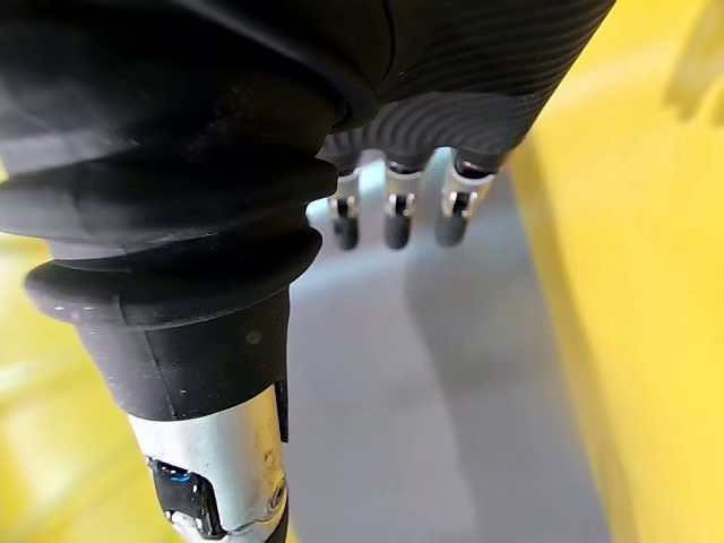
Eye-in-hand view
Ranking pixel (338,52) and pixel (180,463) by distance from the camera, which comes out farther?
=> pixel (180,463)
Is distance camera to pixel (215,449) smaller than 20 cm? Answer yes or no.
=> yes
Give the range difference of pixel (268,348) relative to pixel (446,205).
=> -9.3 cm
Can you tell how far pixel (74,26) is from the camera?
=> 3.5 cm
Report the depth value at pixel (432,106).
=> 9.1 cm
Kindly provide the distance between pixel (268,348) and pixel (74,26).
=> 5.9 cm
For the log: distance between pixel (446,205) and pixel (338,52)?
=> 12.3 cm
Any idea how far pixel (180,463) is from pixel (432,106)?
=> 10.8 cm
